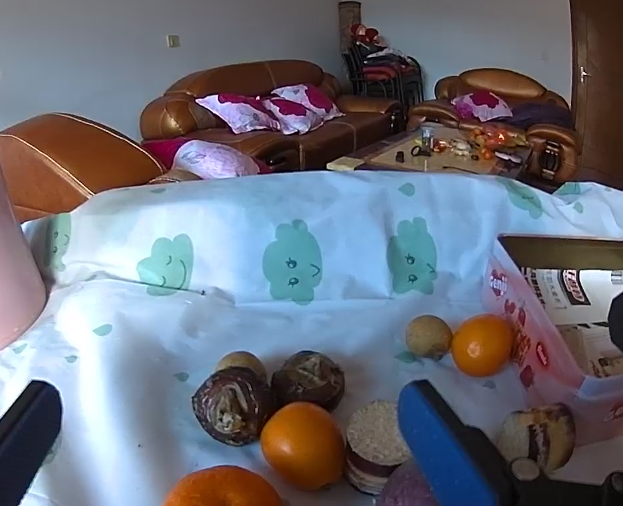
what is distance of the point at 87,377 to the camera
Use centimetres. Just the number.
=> 20.3
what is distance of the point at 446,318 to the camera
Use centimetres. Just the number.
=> 26.7
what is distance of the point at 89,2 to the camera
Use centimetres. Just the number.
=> 186.2
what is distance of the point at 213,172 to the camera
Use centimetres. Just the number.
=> 126.8
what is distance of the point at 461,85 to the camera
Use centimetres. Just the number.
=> 361.3
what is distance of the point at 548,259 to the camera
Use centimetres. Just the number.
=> 29.1
